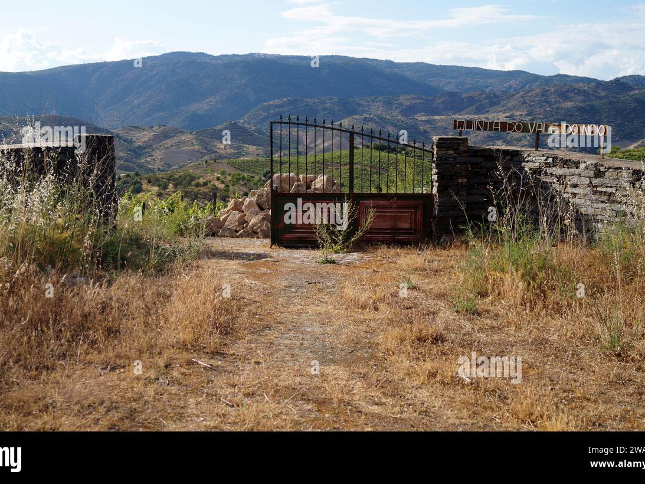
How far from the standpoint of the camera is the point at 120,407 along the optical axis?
148 inches

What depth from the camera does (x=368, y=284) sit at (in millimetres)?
7317

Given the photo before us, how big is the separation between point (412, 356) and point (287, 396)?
130cm

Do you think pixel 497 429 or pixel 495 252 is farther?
pixel 495 252

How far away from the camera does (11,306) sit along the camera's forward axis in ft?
16.1

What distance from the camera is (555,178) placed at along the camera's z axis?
9.48 meters

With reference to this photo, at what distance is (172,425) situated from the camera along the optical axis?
11.6 ft

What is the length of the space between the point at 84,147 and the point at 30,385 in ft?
18.0

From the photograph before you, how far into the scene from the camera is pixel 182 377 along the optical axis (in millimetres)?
4342

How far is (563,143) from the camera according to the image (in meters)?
11.0

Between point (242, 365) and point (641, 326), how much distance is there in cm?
370

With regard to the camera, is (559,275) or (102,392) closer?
(102,392)

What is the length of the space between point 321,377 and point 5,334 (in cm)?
256

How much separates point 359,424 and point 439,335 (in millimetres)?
1863

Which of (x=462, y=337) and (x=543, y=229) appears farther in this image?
(x=543, y=229)

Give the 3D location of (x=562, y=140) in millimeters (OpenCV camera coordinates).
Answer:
(4719, -1994, 10988)

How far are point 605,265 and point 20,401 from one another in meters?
6.05

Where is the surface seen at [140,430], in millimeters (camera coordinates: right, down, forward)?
(-1139, 1178, 3453)

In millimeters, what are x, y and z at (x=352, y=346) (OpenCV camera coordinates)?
(281, 972, 5184)

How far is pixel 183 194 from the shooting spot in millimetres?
29567

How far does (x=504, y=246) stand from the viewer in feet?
23.8
